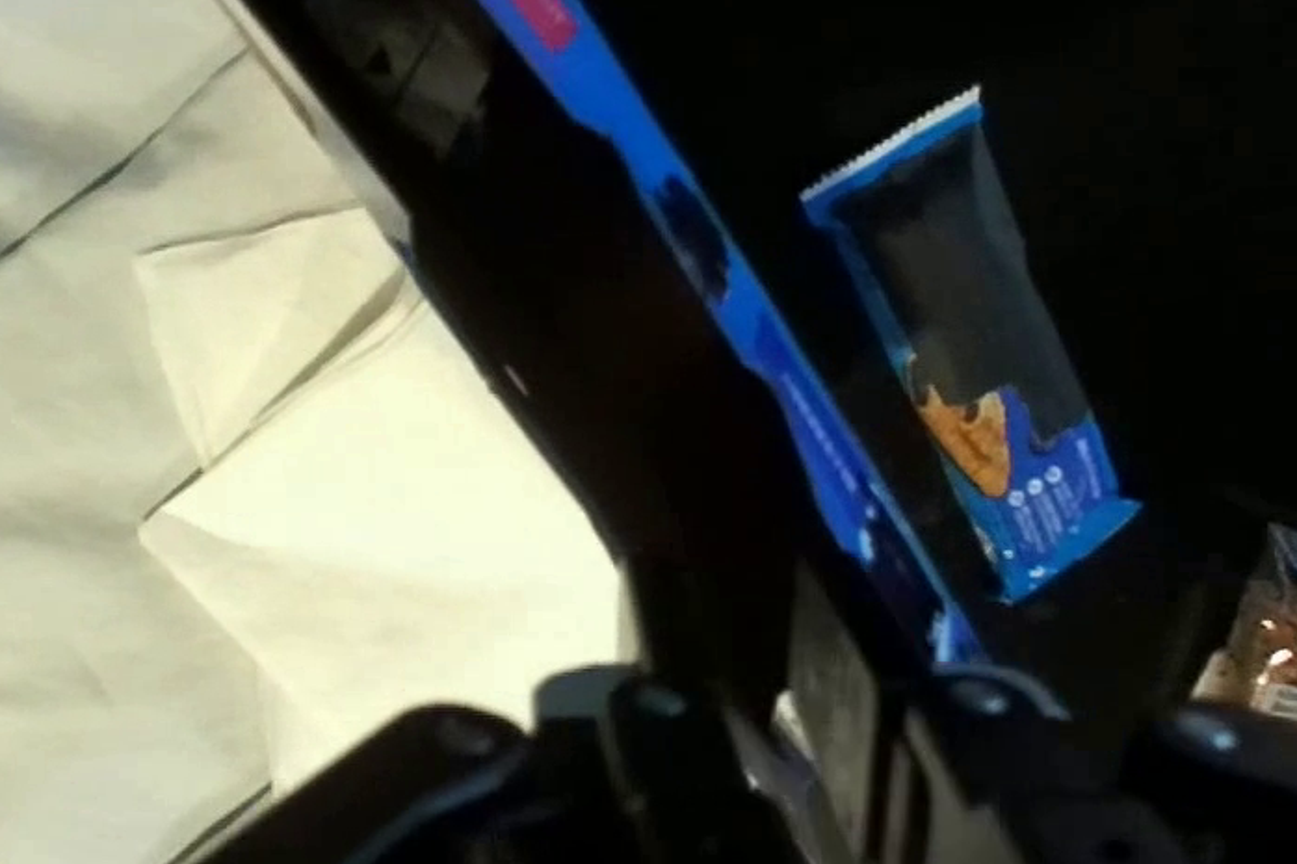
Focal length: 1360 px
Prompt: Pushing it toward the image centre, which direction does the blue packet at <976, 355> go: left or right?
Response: left

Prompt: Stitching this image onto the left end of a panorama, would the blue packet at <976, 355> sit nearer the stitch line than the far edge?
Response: yes

